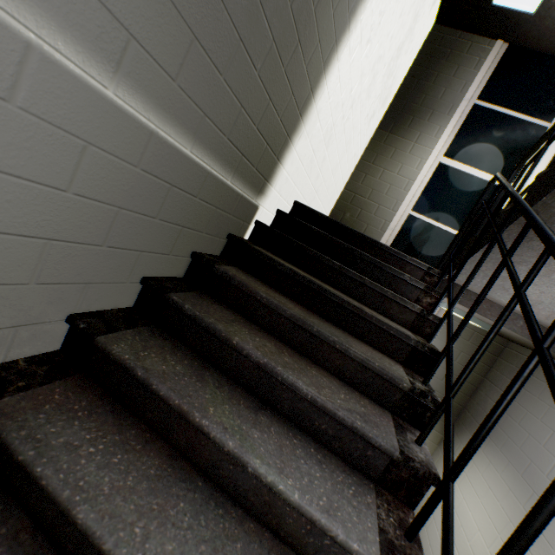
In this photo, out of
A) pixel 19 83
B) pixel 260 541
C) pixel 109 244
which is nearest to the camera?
pixel 19 83

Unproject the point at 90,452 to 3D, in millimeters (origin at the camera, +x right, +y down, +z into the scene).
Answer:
(-567, 530, 842)

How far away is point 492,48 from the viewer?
3.79m

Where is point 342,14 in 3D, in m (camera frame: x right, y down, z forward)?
(0.41, -1.66, 1.75)

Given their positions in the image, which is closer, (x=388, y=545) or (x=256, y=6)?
(x=388, y=545)

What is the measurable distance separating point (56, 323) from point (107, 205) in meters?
0.51

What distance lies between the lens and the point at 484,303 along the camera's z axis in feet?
8.02

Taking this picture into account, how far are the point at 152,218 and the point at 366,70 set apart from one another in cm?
259

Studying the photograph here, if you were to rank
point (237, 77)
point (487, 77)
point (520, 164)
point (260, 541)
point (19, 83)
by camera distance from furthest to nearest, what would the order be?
point (487, 77) > point (520, 164) > point (237, 77) > point (260, 541) > point (19, 83)

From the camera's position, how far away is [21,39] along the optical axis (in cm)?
63

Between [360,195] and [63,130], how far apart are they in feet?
13.3

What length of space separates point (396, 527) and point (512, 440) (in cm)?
285

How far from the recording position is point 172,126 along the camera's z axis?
1.08 metres

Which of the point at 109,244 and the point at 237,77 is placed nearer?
the point at 109,244

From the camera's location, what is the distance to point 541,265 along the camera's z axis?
3.46 feet

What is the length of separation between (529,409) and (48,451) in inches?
154

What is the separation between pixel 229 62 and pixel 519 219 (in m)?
1.77

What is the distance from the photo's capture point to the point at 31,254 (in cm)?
88

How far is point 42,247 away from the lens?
895mm

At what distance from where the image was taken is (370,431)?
1.08 m

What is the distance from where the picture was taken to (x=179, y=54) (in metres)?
0.96

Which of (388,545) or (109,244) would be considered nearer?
(388,545)

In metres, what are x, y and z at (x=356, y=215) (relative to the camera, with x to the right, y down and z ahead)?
(1.23, -0.96, 4.29)
